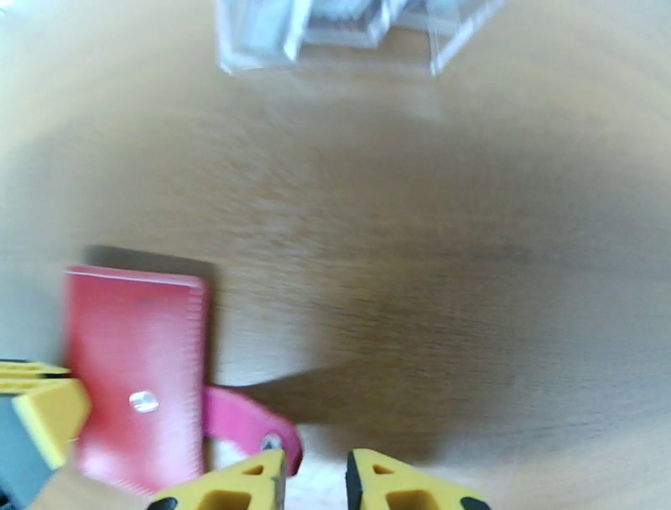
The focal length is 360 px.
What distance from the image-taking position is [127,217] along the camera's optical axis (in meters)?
0.14

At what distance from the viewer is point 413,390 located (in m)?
0.13

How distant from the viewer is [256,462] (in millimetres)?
76

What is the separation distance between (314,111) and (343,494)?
159 millimetres

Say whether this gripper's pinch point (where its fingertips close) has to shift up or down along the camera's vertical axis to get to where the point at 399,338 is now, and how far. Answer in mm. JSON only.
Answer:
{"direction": "up", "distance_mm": 26}

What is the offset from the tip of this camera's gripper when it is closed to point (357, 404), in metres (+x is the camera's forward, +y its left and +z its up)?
(0.038, -0.008, 0.001)

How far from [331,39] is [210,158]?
7.5cm

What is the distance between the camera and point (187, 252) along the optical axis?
0.14 m

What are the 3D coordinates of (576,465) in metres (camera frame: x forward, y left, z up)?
(0.114, -0.116, -0.089)

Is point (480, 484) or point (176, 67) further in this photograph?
point (176, 67)

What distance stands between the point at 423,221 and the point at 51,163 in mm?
212

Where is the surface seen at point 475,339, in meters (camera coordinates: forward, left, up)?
(0.123, -0.054, -0.023)

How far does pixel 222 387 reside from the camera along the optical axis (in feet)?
0.44

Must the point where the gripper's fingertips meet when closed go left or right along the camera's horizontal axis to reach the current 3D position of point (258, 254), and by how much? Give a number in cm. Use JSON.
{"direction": "left", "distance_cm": 3.0}

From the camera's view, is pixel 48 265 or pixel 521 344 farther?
pixel 48 265

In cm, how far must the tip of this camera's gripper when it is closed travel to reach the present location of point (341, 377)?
4.1

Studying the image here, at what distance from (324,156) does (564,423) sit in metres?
0.15

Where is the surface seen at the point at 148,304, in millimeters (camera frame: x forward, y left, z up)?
(126, 72, -11)

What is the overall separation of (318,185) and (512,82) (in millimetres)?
101

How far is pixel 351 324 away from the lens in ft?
0.42

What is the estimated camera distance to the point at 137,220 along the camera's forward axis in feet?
0.46

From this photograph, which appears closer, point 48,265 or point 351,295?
point 351,295

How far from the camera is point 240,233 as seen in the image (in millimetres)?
135

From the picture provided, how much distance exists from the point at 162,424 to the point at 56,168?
15.9 cm

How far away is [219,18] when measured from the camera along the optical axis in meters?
0.14
